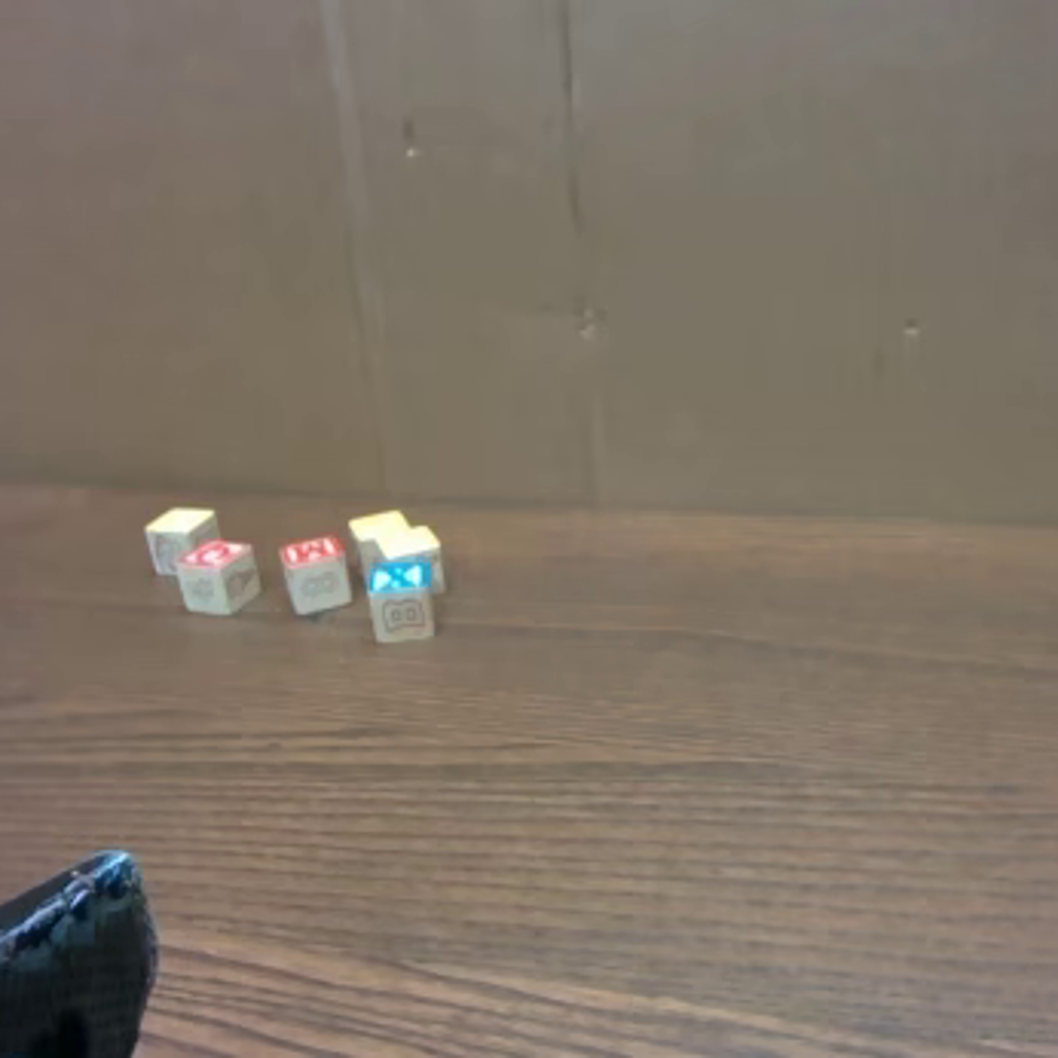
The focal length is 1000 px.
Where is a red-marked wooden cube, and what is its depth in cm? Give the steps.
Position in the image: (215, 570)
Edges: (178, 577), (258, 577)
Span in the image = 258 - 178 = 80 px
Actual span ≈ 4.1 cm
Distance = focal length · actual span / span in the image = 1000 · 4.1 / 80 = 51.2 cm
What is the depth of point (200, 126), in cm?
61.5
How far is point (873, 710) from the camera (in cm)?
43.8
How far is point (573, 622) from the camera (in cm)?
52.3
